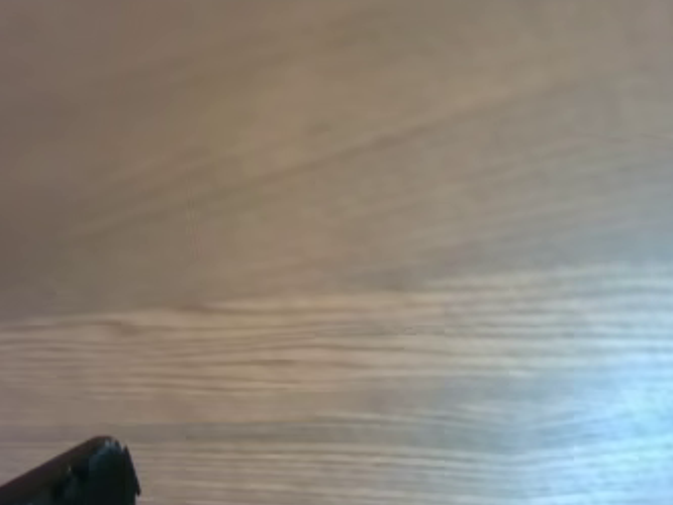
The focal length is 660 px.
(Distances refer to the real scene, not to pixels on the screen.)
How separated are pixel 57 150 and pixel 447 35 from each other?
333mm

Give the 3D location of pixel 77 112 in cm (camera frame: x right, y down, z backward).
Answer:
(-20.9, -11.6, -57.3)

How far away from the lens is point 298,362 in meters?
0.381

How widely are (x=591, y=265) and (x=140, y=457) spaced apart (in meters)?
0.281

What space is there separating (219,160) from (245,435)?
19.4 centimetres

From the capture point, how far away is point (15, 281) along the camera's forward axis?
52.4cm

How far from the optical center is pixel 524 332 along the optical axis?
32.4 cm

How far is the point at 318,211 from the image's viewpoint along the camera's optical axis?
0.416 m

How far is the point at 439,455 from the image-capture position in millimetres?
322

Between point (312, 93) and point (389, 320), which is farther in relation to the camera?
point (312, 93)

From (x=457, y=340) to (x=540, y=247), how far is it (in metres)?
0.066

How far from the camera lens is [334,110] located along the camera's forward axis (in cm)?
44.2

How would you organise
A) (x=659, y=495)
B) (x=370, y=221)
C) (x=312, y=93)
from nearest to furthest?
(x=659, y=495) < (x=370, y=221) < (x=312, y=93)

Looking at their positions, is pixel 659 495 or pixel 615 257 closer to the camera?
pixel 659 495

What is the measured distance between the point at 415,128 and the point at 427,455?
196 millimetres

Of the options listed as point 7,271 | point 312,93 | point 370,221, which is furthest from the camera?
point 7,271

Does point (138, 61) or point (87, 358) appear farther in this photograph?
point (138, 61)

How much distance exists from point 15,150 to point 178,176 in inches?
7.48

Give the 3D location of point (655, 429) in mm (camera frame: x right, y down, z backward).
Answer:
(143, 80, -278)

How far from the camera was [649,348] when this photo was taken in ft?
0.957

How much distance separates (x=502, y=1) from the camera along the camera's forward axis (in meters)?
0.411

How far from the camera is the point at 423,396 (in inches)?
13.29

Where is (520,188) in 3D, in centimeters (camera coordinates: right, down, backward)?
(10.3, -3.6, -35.5)
